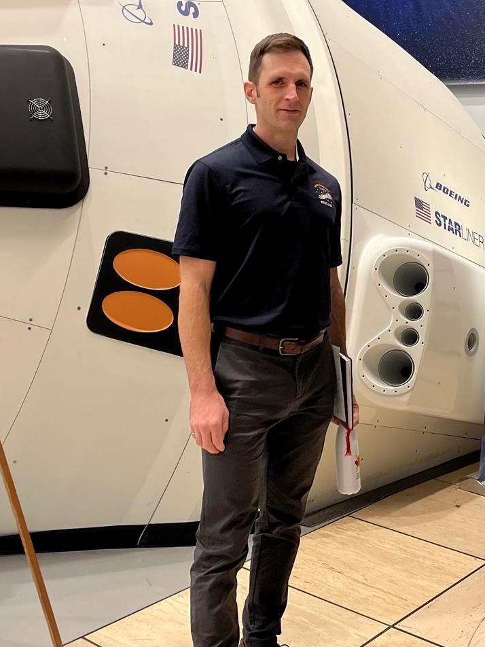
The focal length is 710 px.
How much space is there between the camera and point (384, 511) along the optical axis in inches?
124

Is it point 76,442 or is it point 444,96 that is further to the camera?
point 444,96

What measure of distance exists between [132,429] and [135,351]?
299mm

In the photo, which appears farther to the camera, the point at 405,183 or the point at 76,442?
the point at 405,183

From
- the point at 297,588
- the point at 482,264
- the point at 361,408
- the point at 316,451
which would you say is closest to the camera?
the point at 316,451

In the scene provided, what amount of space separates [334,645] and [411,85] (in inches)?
102

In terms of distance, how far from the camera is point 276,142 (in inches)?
63.6

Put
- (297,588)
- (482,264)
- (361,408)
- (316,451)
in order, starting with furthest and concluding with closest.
(482,264) > (361,408) > (297,588) > (316,451)

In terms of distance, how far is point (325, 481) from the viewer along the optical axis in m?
3.05

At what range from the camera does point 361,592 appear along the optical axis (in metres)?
2.46

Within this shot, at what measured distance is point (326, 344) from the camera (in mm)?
1796

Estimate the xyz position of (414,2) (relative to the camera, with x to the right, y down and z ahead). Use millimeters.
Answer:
(1275, -2383, 5342)

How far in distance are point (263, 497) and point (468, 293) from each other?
1852mm

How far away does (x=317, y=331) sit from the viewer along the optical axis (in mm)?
1712

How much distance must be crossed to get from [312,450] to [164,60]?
162 centimetres

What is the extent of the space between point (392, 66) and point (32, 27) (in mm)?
1732

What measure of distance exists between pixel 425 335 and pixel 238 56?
1372 mm

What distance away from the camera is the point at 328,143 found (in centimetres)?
288

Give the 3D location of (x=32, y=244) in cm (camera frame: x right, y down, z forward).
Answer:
(-73, -28, 248)

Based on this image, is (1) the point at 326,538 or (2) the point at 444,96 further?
(2) the point at 444,96

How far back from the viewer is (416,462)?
358cm

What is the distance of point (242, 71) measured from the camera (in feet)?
9.10

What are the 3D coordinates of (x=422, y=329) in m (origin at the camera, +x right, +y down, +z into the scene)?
(0.77, 0.03, 3.01)
